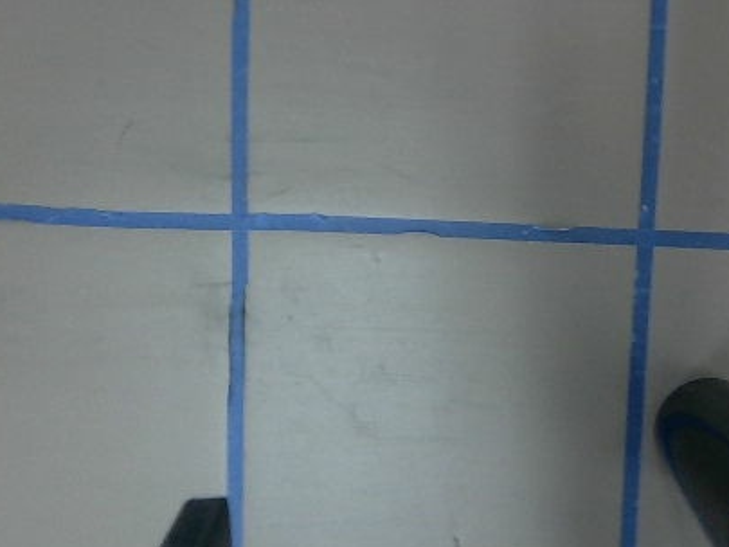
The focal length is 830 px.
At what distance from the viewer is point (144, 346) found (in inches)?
20.56

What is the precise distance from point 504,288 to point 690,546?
0.633 ft

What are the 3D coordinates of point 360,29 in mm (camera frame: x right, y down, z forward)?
(-2, -142, 477)

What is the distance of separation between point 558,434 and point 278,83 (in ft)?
0.88

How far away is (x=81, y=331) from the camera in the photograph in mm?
525

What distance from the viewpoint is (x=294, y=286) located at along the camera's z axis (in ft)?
1.66

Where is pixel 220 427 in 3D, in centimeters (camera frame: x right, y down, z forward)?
(-8.8, 9.4, 52.5)

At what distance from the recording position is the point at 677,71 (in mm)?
460

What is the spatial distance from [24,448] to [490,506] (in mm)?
291

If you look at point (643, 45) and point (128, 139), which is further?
point (128, 139)

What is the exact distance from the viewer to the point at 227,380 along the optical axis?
20.47 inches

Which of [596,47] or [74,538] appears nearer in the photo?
[596,47]

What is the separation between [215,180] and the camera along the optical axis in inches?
19.72

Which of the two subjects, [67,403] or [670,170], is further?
[67,403]

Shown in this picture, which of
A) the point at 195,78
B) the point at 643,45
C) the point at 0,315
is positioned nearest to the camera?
the point at 643,45

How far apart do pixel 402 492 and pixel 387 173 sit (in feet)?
0.64

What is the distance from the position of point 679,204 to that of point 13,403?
42.2cm

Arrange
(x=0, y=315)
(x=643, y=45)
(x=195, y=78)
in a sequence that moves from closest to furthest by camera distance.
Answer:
(x=643, y=45), (x=195, y=78), (x=0, y=315)

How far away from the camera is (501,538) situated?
1.695 ft

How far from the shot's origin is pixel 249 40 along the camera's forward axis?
0.48 meters

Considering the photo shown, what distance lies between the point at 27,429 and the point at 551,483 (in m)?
0.32

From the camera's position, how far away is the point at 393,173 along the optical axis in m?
0.49

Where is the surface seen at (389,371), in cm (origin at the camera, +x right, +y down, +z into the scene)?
(1.5, 5.9, 50.7)
